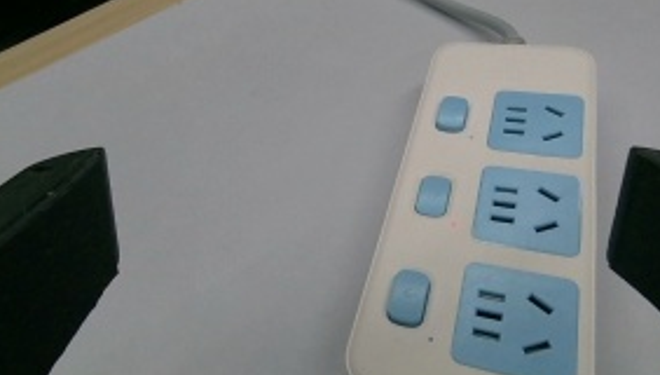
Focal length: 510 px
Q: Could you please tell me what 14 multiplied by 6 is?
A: 14 multiplied by 6 is 84.
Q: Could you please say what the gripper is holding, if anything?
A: Nothing, it is open
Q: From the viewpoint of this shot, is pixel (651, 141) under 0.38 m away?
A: yes
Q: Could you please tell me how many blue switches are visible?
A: Three blue switches
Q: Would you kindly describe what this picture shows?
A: A white power strip with blue sockets and switches lies on a pale grey surface, between the dark jaws of an open gripper.
